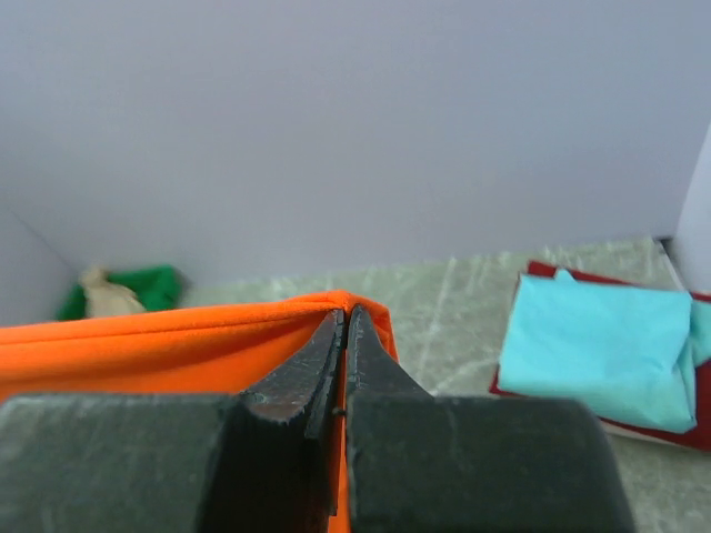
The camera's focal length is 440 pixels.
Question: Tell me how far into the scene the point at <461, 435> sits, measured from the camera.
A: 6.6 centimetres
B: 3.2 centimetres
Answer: B

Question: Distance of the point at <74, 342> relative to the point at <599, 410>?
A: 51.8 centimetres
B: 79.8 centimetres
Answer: A

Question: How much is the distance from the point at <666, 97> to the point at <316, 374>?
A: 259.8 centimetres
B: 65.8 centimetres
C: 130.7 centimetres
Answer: B

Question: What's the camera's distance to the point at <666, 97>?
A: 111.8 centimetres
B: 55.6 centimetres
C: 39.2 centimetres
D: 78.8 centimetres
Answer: B

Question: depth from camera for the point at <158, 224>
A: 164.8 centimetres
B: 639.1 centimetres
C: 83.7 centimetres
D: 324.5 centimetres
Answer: C

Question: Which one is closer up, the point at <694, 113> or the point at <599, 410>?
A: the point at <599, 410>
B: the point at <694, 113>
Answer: A

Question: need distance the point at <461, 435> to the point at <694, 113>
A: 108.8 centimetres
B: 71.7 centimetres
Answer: B

